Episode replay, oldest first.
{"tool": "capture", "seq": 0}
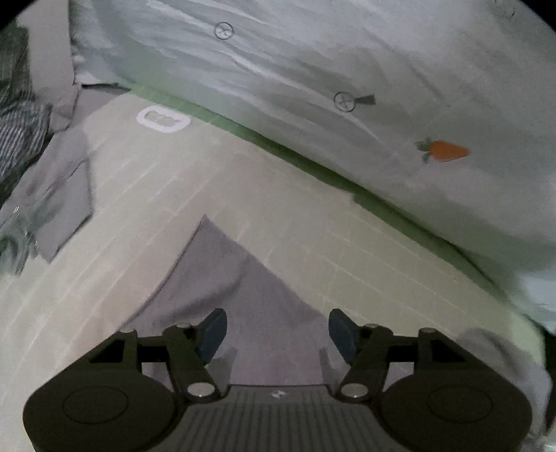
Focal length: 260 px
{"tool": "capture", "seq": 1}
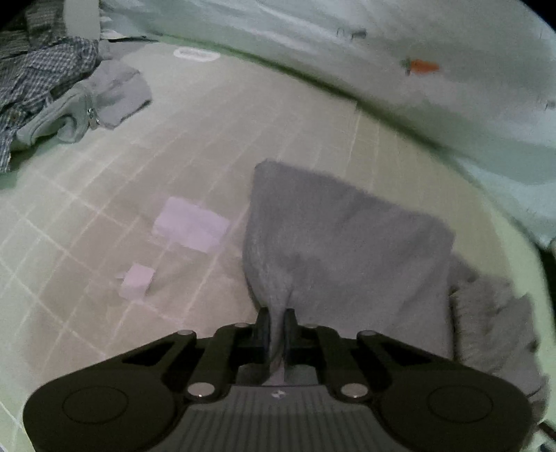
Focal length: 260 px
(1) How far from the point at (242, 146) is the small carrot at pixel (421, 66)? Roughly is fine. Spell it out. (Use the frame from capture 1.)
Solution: Thirty-five centimetres
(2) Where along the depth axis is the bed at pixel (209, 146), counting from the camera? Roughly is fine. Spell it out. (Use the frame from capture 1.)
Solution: Twenty-five centimetres
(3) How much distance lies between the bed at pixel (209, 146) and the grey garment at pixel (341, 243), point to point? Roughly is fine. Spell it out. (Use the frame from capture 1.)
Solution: Seventeen centimetres
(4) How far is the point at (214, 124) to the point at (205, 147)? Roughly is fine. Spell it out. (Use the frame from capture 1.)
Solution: Five centimetres
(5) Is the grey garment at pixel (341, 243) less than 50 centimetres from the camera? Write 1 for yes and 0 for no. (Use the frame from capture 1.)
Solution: 1
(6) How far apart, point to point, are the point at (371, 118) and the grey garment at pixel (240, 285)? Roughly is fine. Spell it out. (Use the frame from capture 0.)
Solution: Twenty-five centimetres
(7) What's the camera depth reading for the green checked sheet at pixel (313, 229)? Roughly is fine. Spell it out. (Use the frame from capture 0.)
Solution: Thirty-one centimetres
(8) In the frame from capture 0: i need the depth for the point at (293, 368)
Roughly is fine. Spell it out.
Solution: Twenty-two centimetres
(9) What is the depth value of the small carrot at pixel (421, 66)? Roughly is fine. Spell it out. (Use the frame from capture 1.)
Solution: Thirty-one centimetres
